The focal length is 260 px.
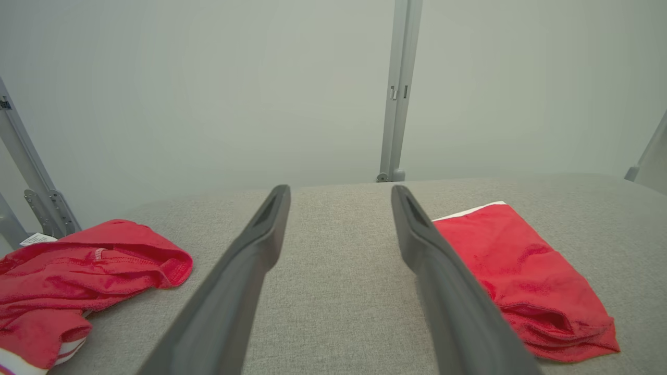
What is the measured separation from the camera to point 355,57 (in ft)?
2.110

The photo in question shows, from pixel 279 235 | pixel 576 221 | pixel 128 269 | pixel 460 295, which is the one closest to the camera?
pixel 460 295

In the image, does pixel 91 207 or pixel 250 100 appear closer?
pixel 250 100

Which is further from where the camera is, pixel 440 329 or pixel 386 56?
pixel 386 56

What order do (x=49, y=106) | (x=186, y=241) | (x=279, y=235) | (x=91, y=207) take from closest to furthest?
(x=279, y=235)
(x=186, y=241)
(x=49, y=106)
(x=91, y=207)

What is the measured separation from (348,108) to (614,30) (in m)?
0.801

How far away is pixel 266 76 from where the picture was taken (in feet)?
2.097

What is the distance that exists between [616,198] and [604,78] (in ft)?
1.814

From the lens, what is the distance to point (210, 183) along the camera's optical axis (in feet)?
2.471

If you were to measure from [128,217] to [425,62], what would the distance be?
0.746 m

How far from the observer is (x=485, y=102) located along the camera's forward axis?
2.443 ft

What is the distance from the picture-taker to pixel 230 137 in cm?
69.9

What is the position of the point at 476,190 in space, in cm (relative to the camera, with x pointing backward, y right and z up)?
(-46.3, 26.0, -2.0)

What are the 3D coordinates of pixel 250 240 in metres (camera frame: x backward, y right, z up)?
(-0.075, -0.024, -0.018)

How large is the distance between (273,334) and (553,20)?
0.963 meters

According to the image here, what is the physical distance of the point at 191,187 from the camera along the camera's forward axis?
2.463 ft

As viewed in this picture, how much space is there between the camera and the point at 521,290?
8.34 inches

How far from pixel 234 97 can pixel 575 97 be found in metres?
1.012

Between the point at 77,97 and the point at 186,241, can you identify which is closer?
the point at 186,241

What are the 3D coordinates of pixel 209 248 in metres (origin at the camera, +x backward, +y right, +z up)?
(-0.324, -0.160, -0.089)

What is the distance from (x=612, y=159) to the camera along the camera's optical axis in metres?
0.886

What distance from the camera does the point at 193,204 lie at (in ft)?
1.396

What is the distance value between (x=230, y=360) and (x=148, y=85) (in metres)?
0.758
